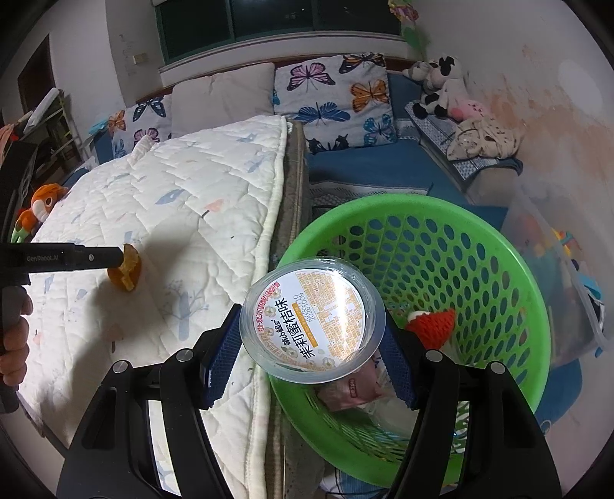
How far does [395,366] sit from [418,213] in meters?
0.194

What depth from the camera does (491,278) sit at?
0.212 meters

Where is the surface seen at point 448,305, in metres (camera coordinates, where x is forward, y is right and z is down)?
(0.283, 0.196, 0.081)

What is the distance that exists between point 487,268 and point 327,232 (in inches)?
7.58

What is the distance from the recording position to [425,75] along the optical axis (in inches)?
33.11

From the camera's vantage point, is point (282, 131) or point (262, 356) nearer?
point (262, 356)

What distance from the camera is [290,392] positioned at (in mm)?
125

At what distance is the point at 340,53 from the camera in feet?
4.359

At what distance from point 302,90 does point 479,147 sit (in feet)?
2.524

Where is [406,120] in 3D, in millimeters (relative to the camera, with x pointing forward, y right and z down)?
(1033, 514, -666)

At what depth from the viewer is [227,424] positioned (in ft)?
0.372

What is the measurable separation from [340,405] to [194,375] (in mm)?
185

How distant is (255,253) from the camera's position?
0.210m

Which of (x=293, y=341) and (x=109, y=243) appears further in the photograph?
(x=109, y=243)

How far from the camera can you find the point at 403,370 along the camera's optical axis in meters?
0.073

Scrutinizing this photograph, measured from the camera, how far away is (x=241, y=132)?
44.0 cm

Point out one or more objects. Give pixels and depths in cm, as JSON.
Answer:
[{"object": "plastic cup", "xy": [312, 321], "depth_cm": 11.3}, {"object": "green basket", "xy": [507, 248], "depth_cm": 18.7}]

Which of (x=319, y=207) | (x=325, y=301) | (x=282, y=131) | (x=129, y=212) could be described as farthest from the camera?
(x=319, y=207)
